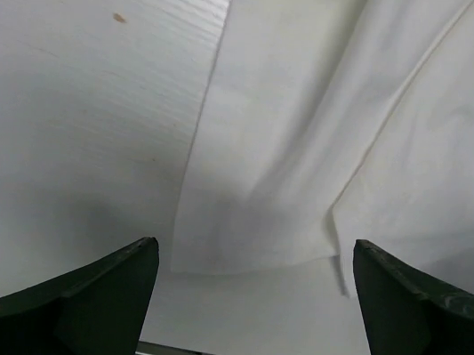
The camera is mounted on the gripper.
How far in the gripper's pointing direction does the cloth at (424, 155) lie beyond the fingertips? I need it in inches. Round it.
4
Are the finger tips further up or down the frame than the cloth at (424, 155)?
down
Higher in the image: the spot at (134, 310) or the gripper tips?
the gripper tips
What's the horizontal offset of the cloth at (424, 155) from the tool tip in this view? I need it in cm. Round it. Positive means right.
12
